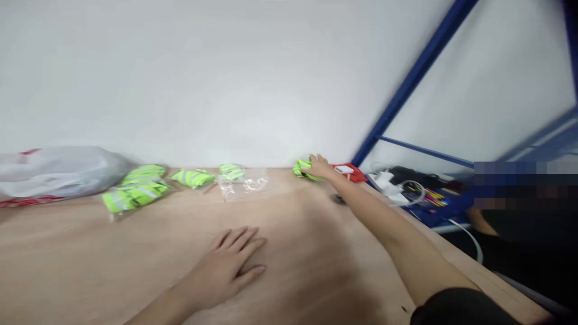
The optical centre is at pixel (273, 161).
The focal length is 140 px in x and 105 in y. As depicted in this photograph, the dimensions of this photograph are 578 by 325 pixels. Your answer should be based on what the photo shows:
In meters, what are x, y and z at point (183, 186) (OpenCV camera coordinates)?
(-0.304, 0.113, 0.472)

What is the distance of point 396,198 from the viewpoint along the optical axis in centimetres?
55.9

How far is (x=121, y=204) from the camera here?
1.143 ft

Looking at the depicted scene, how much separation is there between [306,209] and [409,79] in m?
0.69

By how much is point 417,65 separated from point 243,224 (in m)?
0.85

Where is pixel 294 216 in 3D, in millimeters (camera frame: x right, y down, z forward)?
(62, 211, 405)

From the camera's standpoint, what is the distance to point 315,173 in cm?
46.6

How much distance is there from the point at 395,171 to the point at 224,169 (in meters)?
0.91

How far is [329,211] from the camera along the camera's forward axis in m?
0.44

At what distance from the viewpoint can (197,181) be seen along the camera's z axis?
466 millimetres

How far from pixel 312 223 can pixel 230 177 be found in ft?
1.05

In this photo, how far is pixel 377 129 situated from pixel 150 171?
0.93 m

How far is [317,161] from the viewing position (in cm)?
50.3

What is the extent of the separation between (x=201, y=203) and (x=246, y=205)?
132mm

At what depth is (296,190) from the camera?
51.7 cm

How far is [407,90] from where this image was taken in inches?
19.80

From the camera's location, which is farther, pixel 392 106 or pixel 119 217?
pixel 392 106

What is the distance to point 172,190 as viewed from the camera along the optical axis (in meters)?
0.43

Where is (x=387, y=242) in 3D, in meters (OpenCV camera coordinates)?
(0.193, 0.182, 0.236)

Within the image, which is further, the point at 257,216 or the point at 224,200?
the point at 224,200
